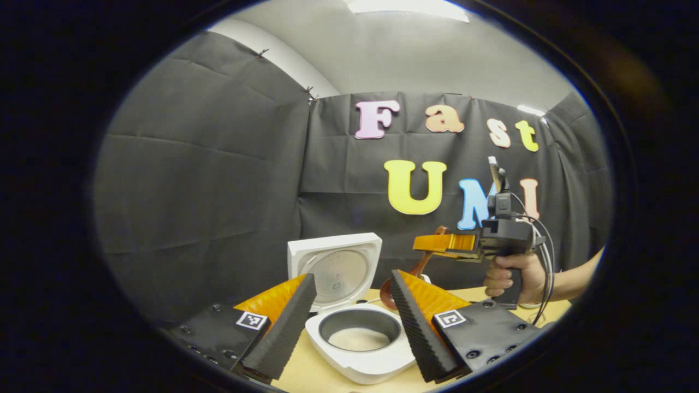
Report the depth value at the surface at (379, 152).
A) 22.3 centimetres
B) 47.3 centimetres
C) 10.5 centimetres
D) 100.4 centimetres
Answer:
D
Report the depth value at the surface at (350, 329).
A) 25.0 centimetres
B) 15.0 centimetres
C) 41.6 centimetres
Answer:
C
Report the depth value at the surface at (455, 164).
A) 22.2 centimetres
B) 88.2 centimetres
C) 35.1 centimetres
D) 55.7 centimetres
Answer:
B
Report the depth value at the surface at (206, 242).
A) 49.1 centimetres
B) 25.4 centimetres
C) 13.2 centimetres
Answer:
A
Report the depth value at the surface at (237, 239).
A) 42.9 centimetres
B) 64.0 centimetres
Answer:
B
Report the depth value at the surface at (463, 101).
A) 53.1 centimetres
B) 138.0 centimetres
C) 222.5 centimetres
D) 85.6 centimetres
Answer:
D
